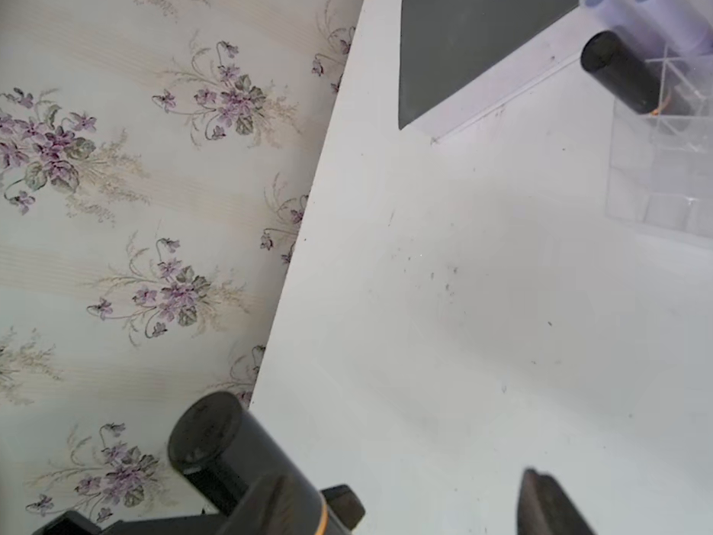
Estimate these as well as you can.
point (x=58, y=79) camera distance:
54.8 cm
sensor-to-point (x=525, y=231) distance:
36.3 cm
point (x=187, y=50) camera range:
60.0 cm
point (x=520, y=372) distance from point (x=58, y=79):
53.1 cm
farther item, point (x=520, y=372) vs point (x=345, y=272):
point (x=345, y=272)
farther from viewpoint point (x=627, y=449) vs point (x=258, y=298):
point (x=258, y=298)
estimated 3D distance, point (x=258, y=298) to point (x=345, y=272):
20.6 cm
